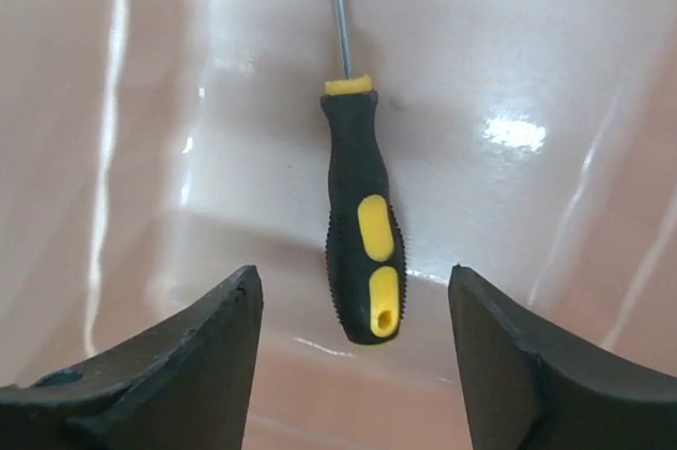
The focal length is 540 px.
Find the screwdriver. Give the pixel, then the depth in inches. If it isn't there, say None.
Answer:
[363, 221], 7.8 inches
